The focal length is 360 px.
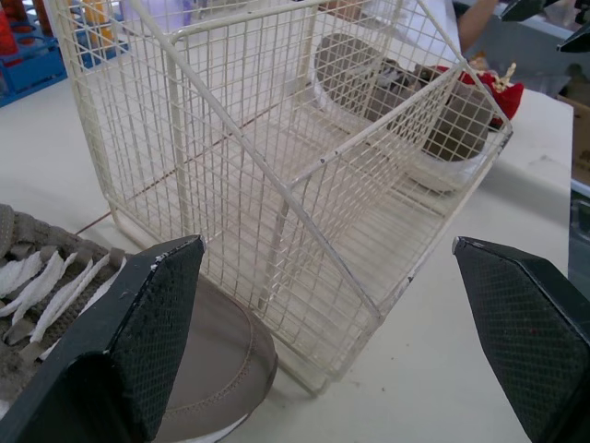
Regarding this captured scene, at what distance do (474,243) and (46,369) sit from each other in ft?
0.302

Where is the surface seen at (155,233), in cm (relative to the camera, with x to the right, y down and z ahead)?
(-10.9, 0.9, 28.0)

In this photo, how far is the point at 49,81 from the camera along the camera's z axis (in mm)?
433

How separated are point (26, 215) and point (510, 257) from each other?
248mm

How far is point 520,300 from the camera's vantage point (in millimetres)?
70

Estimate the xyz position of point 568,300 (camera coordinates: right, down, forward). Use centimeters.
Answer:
(4.7, 1.4, 6.2)

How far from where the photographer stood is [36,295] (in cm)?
18.2

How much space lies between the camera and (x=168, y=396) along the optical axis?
7.5 cm

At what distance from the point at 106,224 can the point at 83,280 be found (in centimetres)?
12.0

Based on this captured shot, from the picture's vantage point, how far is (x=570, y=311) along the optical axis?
0.060 meters

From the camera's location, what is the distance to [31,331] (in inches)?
6.79

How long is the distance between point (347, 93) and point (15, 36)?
0.375 meters

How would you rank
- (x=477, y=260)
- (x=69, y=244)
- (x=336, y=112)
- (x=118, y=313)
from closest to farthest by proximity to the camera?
(x=118, y=313) < (x=477, y=260) < (x=69, y=244) < (x=336, y=112)

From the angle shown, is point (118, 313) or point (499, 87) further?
point (499, 87)

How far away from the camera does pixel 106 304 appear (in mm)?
63

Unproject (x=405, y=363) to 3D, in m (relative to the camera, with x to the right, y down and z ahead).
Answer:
(0.078, 0.100, 0.257)

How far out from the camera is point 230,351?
0.629 feet

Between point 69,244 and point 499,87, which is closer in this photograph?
point 69,244

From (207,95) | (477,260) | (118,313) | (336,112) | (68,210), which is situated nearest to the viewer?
(118,313)

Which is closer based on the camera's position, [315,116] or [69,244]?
[69,244]

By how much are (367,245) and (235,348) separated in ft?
0.585

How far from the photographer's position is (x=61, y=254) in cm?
20.2

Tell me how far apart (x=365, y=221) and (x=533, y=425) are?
0.293 meters
